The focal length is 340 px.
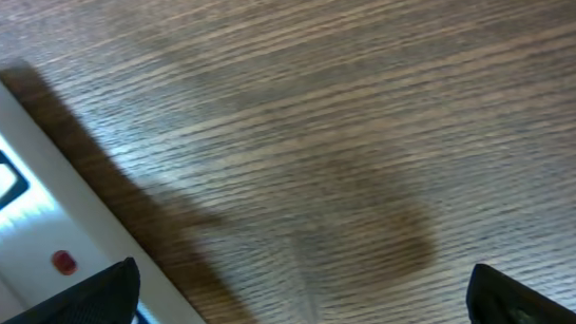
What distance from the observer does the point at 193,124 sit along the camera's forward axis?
116 millimetres

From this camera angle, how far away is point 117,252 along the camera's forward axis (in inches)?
4.34

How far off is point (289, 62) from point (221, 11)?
29 millimetres

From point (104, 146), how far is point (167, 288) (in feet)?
0.173

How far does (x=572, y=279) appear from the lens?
0.105m

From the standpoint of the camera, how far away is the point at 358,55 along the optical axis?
0.356 feet

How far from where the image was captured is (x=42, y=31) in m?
0.120

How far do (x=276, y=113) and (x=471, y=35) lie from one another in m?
0.066

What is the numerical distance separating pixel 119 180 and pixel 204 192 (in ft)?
0.098

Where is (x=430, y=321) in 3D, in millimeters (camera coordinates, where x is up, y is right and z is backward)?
(-53, 47, -111)

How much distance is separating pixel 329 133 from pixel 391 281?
5.3 cm

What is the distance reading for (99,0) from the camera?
117 millimetres

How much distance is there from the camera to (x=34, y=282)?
108 millimetres

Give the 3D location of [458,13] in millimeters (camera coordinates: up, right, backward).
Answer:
(47, 54, -104)

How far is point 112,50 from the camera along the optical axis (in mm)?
117

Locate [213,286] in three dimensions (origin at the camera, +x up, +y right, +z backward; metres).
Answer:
(-0.042, -0.025, -0.119)

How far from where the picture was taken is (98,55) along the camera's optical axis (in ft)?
0.387

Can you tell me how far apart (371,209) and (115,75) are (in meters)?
0.097
